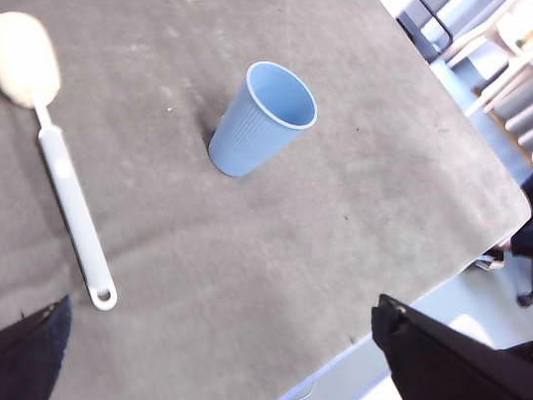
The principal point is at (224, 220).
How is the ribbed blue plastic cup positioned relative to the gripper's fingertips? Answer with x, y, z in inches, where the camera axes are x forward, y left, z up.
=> [11.6, -1.1, 4.3]
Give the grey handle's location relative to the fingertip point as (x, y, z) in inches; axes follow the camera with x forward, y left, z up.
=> [8.8, 3.8, -1.0]
